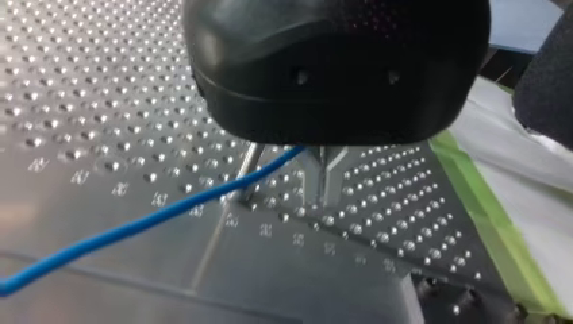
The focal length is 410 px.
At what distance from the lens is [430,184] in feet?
1.173

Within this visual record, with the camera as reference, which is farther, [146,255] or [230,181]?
[230,181]

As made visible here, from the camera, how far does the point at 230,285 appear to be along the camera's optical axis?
193 millimetres

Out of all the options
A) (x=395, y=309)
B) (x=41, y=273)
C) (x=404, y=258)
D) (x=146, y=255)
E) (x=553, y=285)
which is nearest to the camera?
(x=41, y=273)

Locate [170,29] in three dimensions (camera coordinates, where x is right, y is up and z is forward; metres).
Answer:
(-0.117, 0.142, 0.400)

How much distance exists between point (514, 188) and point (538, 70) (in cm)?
43.0

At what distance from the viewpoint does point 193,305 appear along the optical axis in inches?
6.98

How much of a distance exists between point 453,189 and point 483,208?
0.096 feet

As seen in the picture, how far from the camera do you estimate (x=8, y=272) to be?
15.8 centimetres

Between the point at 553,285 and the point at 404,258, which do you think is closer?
the point at 404,258

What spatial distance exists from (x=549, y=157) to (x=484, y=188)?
0.312m

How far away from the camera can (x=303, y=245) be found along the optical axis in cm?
23.4

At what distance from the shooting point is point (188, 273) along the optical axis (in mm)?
189

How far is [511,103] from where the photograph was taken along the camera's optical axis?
2.659 feet

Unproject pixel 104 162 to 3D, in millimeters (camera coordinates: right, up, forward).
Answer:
(-101, 7, 223)

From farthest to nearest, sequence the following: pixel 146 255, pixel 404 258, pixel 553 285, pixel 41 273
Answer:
1. pixel 553 285
2. pixel 404 258
3. pixel 146 255
4. pixel 41 273

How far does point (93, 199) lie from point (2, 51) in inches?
5.67

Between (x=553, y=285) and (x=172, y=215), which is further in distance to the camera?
(x=553, y=285)

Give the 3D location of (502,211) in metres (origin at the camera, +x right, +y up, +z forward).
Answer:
(0.190, -0.033, 0.372)

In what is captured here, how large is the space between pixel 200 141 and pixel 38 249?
0.408ft

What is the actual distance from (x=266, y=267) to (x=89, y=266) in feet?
0.267

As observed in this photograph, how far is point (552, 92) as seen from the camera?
729mm

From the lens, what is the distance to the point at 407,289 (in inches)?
9.36
